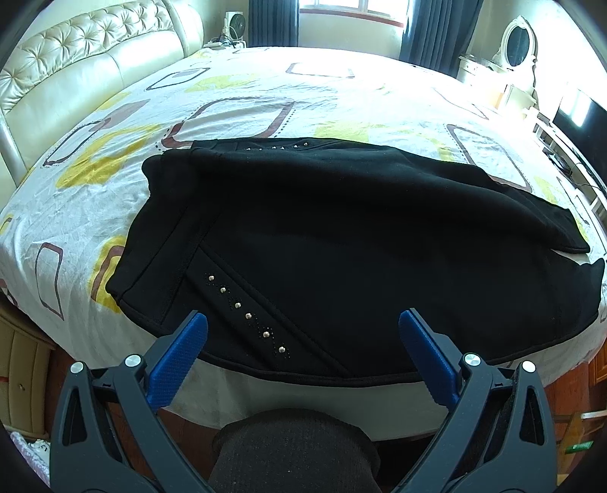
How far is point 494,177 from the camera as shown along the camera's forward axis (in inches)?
12.06

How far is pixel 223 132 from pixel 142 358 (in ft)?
1.17

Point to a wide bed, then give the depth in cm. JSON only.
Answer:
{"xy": [113, 182], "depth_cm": 26.7}

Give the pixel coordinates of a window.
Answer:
(352,5)

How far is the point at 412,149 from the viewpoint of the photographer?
1.046 ft

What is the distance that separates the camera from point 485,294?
166 millimetres

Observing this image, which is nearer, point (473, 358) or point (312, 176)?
point (473, 358)

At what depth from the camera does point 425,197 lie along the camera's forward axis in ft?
0.66

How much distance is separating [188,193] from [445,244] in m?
0.26

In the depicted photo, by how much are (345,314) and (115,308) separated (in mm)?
210

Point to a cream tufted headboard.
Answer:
(76, 61)

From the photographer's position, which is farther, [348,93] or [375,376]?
[348,93]

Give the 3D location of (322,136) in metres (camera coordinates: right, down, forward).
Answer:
(0.030, -0.163, 0.320)

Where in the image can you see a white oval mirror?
(518,43)

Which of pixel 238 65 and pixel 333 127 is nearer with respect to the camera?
pixel 333 127

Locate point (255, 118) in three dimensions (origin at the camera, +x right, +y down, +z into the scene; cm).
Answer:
(-8.1, -22.1, 35.6)

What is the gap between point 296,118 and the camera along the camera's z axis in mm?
358

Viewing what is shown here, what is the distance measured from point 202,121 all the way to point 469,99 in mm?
1134

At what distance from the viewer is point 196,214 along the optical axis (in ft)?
0.68

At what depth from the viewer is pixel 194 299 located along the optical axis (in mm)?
164

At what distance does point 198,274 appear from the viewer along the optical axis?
0.17 m
